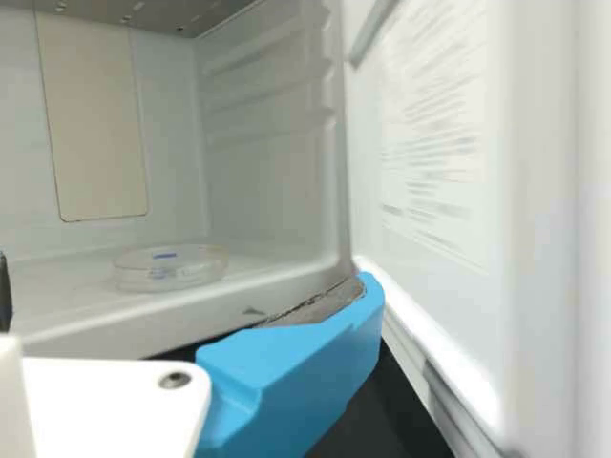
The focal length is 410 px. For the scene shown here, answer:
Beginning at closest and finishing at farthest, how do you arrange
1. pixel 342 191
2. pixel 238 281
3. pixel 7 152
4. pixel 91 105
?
pixel 238 281, pixel 342 191, pixel 7 152, pixel 91 105

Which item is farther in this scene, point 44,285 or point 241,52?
point 241,52

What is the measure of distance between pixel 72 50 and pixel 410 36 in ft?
1.426

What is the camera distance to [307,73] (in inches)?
15.98

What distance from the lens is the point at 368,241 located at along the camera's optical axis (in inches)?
12.83

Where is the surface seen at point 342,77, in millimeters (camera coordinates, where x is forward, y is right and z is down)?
(372, 29, -135)

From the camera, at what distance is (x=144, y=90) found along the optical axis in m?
0.543

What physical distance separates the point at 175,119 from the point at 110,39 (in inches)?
4.57

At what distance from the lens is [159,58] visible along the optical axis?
1.801 feet

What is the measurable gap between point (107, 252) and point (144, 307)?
242mm

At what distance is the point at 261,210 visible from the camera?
49.9cm

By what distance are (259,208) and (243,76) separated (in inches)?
6.15

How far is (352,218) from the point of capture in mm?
371

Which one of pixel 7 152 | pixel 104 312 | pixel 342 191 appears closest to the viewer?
pixel 104 312

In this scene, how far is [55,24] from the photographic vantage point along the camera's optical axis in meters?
0.470

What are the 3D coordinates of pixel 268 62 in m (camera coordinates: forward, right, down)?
(0.453, -0.044, -0.181)

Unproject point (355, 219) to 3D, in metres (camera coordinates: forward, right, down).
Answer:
(0.360, 0.040, -0.008)

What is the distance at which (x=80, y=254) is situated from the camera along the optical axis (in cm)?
48.3

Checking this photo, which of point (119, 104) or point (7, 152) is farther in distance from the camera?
point (119, 104)

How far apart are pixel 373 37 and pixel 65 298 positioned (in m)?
0.289

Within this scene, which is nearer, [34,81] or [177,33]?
[34,81]

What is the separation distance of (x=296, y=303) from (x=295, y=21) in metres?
0.274

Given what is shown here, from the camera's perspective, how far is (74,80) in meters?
0.486
